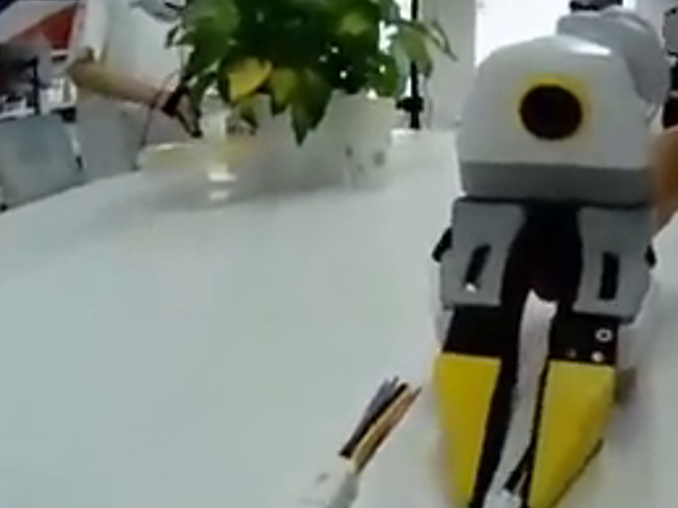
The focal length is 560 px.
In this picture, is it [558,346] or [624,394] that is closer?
[558,346]

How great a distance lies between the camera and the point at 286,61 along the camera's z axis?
0.653 meters

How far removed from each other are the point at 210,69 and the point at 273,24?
110mm

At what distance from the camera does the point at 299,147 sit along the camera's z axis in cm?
71.6

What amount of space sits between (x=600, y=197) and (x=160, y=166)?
667mm

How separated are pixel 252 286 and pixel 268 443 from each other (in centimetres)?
17.9

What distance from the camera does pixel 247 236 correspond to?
0.495 m

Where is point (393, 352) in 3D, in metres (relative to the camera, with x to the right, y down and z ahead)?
(0.025, 0.045, 0.251)

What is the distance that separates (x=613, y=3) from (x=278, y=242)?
9.516 ft

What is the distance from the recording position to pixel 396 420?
0.194 meters

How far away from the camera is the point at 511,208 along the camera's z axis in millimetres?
214

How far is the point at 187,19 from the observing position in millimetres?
718

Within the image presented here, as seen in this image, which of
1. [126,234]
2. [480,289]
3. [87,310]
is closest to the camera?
[480,289]

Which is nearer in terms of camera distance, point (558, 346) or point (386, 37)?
point (558, 346)

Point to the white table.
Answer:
(3,462)

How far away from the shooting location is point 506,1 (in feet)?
17.016

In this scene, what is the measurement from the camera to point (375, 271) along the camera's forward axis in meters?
0.371

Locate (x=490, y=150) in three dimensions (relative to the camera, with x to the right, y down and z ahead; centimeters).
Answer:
(5.6, -4.0, 20.2)
